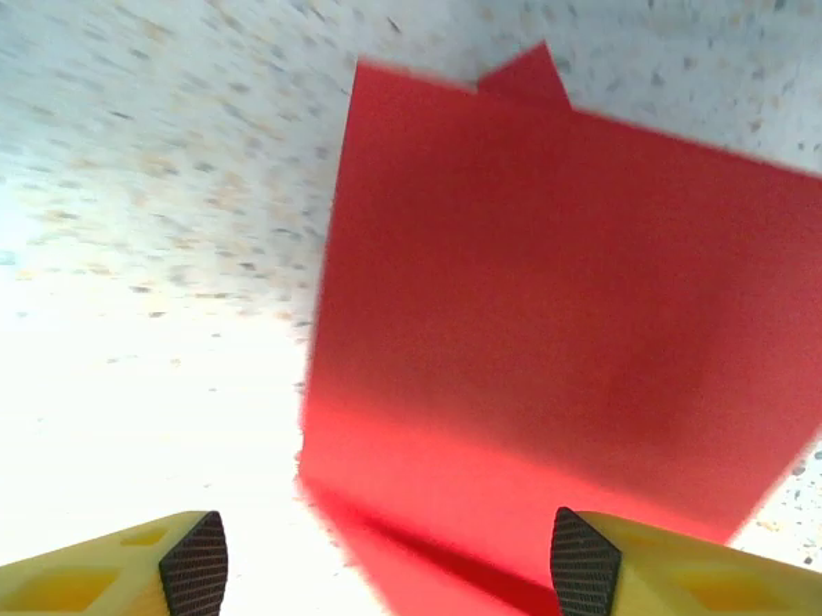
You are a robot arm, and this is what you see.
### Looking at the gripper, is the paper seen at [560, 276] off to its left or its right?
right

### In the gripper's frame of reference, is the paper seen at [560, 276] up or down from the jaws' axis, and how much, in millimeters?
up by 29

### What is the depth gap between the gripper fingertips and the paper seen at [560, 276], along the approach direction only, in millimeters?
52

